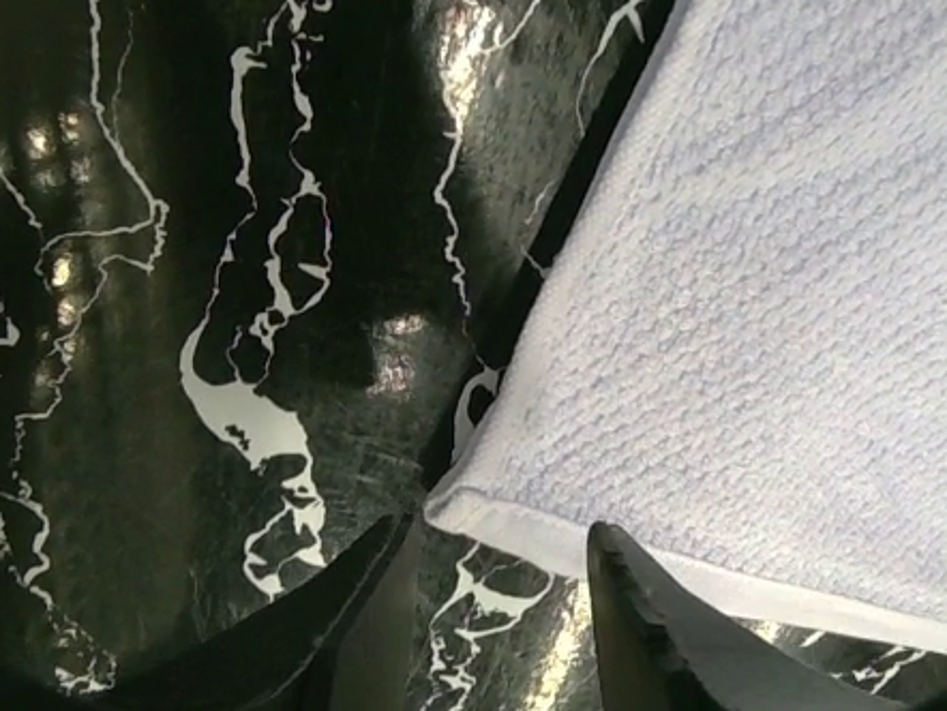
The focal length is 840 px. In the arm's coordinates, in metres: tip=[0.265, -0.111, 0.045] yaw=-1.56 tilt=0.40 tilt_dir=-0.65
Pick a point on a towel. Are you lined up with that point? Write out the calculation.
Towel: pixel (896, 296)
Spot straight below the gripper: (462, 436)
Offset right in the picture ≈ 0.094 m
Offset up in the picture ≈ 0.026 m
Picture right, in the arm's axes = (cos(yaw), sin(yaw)) = (cos(-1.56), sin(-1.56)) = (0.011, -1.000)
Picture up, in the arm's axes = (-sin(yaw), cos(yaw)) = (1.000, 0.011)
Move = offset right * picture right + offset up * picture up = 0.094 * (0.011, -1.000) + 0.026 * (1.000, 0.011) = (0.027, -0.094) m
Goal = tip + move = (0.265, -0.111) + (0.027, -0.094) = (0.292, -0.205) m
Distance to move = sqrt(0.027^2 + (-0.094)^2) = 0.098 m
Lined up (within 0.02 m)? 0.098 >= 0.02, so no
